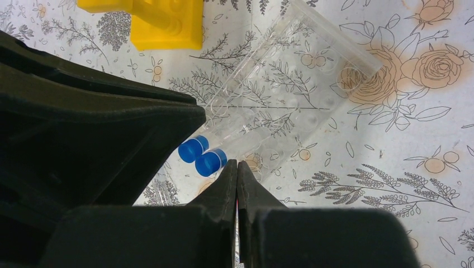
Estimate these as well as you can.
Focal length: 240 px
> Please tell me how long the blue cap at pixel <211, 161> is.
0.019 metres
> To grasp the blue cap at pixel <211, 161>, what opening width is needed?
0.012 metres
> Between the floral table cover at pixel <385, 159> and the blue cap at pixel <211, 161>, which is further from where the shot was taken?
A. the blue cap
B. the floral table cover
B.
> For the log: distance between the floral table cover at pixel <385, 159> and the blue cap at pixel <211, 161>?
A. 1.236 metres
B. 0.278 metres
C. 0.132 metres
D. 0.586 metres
C.
